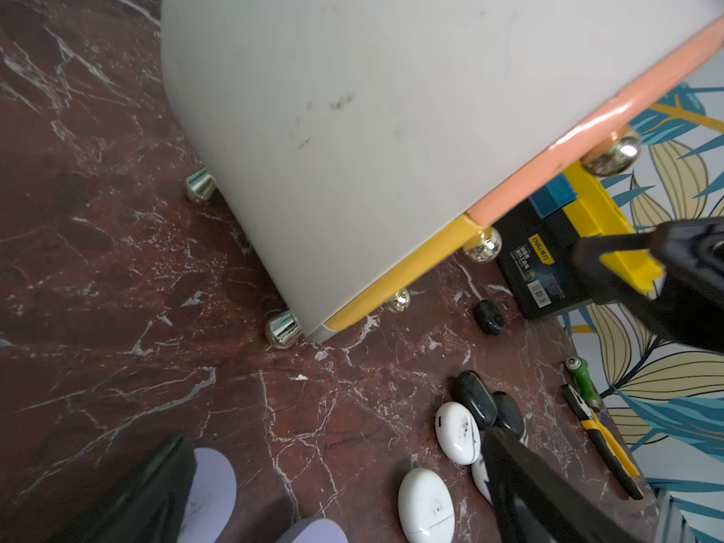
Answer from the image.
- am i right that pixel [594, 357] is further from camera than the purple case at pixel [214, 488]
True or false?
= true
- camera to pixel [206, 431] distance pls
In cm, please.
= 17.4
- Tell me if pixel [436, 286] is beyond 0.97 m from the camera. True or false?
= false
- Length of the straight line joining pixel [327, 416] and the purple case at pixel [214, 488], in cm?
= 9.7
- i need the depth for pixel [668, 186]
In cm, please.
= 61.7
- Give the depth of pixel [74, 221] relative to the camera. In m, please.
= 0.175
